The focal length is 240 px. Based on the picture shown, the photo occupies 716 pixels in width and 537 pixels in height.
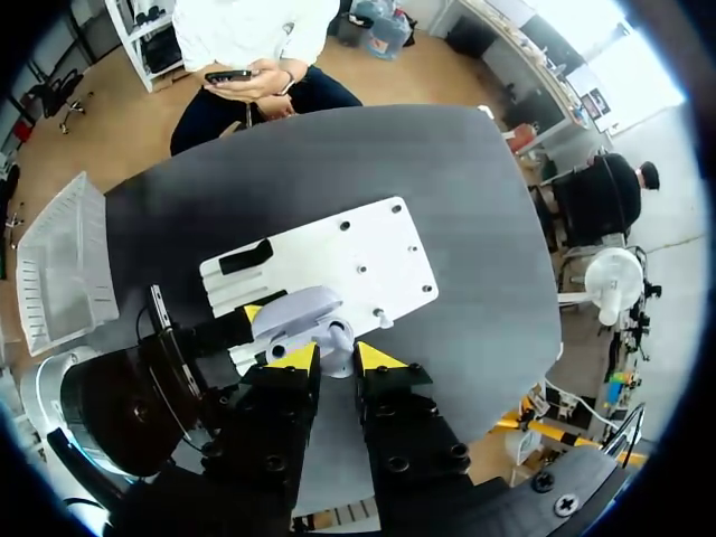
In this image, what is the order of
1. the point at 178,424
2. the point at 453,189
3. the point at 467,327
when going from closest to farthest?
the point at 178,424 < the point at 467,327 < the point at 453,189

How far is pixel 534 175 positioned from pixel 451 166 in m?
1.999

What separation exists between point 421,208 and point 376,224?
0.274ft

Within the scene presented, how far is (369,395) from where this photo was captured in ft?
0.246

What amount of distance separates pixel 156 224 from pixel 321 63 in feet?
5.406

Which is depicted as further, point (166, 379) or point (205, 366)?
point (205, 366)

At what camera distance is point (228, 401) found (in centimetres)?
11.6

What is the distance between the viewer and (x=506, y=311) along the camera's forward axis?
0.361 metres

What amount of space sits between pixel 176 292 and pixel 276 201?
188 mm

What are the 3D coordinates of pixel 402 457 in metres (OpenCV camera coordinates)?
(0.016, 0.056, 0.048)

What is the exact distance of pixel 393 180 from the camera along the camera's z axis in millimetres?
342

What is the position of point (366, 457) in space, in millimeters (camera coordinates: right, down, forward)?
(34, 312, 279)

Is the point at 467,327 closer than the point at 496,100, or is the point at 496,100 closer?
the point at 467,327

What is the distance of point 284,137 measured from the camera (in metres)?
0.318

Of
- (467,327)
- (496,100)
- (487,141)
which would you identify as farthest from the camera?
(496,100)

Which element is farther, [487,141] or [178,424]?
[487,141]

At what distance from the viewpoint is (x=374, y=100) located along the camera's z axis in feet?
4.108

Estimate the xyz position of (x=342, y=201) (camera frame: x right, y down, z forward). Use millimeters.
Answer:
(-3, -81, 322)

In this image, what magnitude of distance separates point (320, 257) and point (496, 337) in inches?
13.39

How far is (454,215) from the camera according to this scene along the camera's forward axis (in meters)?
0.358

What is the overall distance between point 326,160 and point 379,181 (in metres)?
0.085

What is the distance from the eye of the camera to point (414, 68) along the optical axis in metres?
1.390

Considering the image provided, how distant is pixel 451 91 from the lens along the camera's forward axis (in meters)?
1.433
